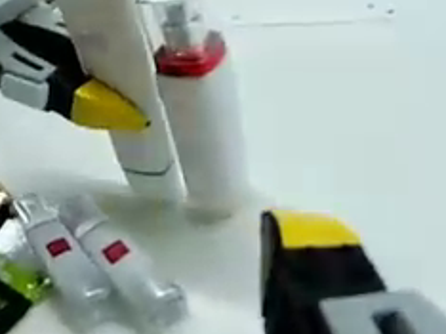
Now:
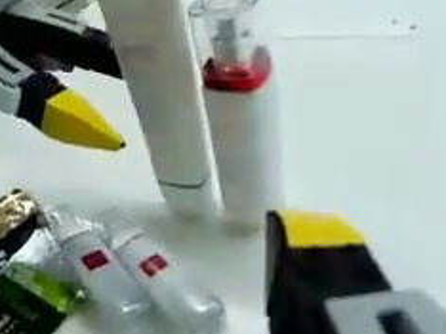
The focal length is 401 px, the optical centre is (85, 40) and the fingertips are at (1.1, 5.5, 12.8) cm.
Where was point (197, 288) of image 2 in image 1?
[157, 274]
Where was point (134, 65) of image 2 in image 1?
[89, 55]
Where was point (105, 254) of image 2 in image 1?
[68, 241]
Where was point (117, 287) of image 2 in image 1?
[79, 273]
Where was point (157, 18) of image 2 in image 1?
[107, 6]
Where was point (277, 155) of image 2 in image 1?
[237, 141]
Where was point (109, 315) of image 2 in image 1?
[72, 301]
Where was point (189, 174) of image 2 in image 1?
[152, 162]
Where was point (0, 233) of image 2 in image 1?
out of view
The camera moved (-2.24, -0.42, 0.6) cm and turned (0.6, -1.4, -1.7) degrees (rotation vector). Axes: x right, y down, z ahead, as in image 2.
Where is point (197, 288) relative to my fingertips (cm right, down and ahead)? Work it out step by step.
In image 1: (157, 274)
Lens distortion: too large to triangulate
Estimated depth ≈ 18.8 cm
Right of the camera ≈ 6.3 cm
Down from the camera ≈ 14.0 cm
Offset = (right, down, depth) - fingertips = (6.3, 14.0, 18.8) - (1.1, 5.5, 12.8) = (5.2, 8.5, 6.0) cm
Between the fingers? no
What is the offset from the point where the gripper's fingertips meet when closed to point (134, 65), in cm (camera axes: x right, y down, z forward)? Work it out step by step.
In image 1: (89, 55)
Lens distortion: small
Without the rotation = (89, 55) rotated by (-0.6, 1.4, 1.7) degrees = (98, 59)
Shift in x = 98 - 134 = -36 px
Pixels from centre = 98 - 85 = 13 px
Depth = (focal length * move right - pixels from centre * move ahead) / shift = (401 * (-2.24) - 13 * 0.6) / (-36) = (-898.24 - 7.8) / (-36) = -906.04 / (-36) = 25.2 cm
Right of the camera = (x - centre x) * depth / focal length = (134 - 85) * 25.2 / 401 = 3.1 cm
Down from the camera = (y - centre y) * depth / focal length = (65 - 40) * 25.2 / 401 = 1.6 cm
Offset = (right, down, depth) - fingertips = (3.1, 1.6, 25.2) - (1.1, 5.5, 12.8) = (2.0, -3.9, 12.4) cm
Between the fingers? no
